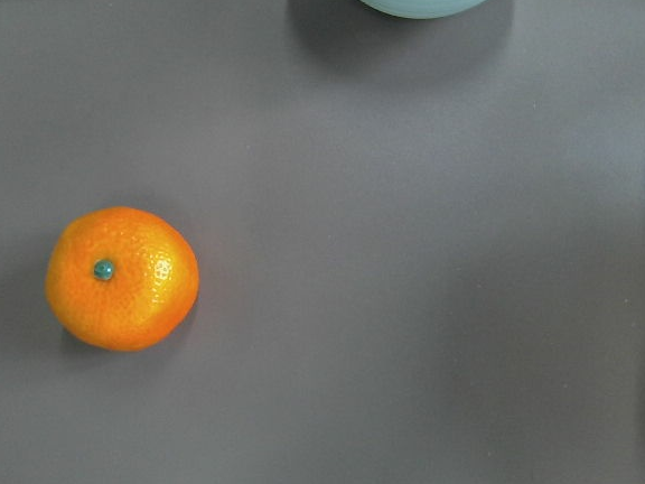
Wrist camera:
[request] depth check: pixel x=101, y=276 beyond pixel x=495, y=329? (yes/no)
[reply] no
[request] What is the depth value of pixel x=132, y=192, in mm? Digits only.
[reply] 300
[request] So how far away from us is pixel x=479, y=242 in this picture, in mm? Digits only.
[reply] 289
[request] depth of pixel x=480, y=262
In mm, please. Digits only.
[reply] 287
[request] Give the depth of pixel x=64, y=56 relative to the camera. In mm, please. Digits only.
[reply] 317
